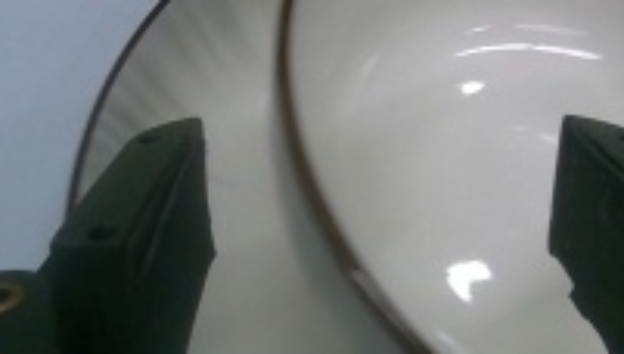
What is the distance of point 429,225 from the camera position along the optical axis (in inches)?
6.33

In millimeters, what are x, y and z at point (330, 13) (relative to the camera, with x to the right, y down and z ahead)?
(3, -27, 112)

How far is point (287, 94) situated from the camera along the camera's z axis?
3.52 inches

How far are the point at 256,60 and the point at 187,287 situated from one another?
0.263 feet

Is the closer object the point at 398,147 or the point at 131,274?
the point at 131,274

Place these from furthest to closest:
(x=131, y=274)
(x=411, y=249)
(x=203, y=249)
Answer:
(x=411, y=249), (x=203, y=249), (x=131, y=274)

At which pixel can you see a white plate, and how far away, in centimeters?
(178, 85), 14.4 centimeters

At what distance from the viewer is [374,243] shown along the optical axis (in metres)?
0.157

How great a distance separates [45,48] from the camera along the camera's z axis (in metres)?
0.167

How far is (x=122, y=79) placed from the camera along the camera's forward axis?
131 mm

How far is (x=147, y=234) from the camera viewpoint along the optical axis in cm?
7.5

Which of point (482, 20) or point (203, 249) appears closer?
point (203, 249)

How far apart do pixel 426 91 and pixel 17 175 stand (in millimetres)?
102

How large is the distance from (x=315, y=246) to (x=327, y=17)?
0.149 feet

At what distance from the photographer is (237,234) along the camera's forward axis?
0.493 ft

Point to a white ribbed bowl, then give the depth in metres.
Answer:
(591, 32), 0.141 metres

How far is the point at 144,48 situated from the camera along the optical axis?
135 mm

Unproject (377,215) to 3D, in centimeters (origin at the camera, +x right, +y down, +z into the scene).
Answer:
(1.5, 0.9, 15.9)

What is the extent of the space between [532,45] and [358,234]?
5.7 cm
